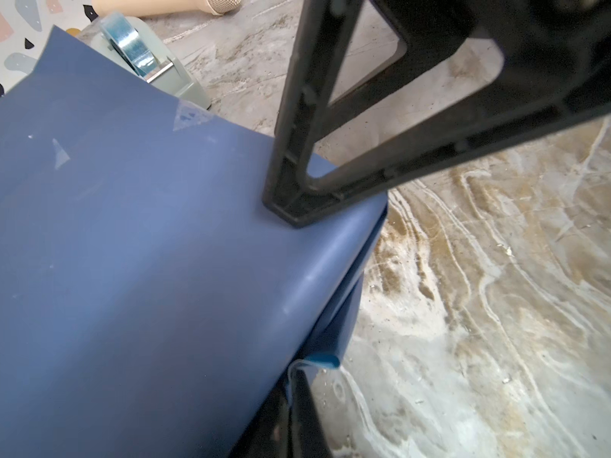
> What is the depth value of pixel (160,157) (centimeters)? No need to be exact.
11 cm
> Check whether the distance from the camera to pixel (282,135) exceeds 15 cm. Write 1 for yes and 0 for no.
0
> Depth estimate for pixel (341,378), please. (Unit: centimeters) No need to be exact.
13 cm
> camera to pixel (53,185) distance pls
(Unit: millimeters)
110 mm
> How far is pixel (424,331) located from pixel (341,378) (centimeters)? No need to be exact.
5 cm
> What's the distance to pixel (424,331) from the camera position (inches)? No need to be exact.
5 in
